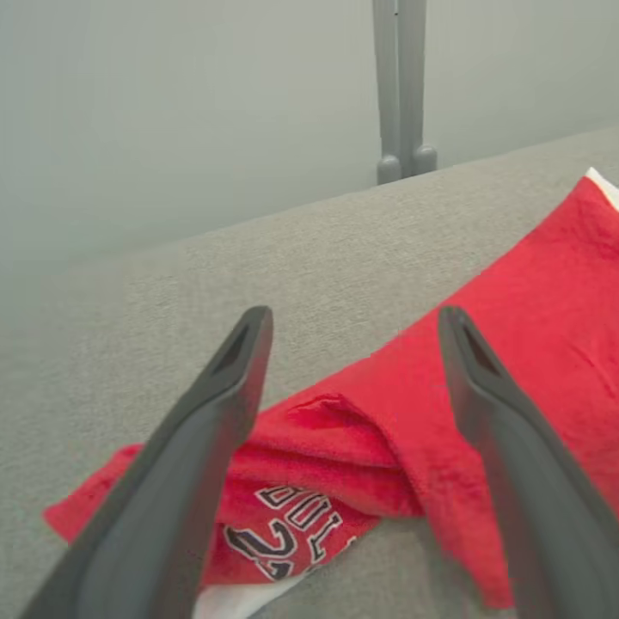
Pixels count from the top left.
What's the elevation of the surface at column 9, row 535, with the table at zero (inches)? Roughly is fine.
roughly 0 inches
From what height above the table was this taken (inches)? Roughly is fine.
roughly 8 inches
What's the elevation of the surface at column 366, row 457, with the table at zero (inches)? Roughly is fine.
roughly 2 inches
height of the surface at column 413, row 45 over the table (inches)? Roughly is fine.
roughly 1 inch
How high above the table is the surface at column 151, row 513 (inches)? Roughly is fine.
roughly 6 inches
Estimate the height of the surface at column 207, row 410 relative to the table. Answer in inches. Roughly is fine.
roughly 6 inches
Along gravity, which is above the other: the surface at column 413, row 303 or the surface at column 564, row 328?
the surface at column 564, row 328
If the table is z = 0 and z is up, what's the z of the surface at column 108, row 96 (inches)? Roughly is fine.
roughly 2 inches
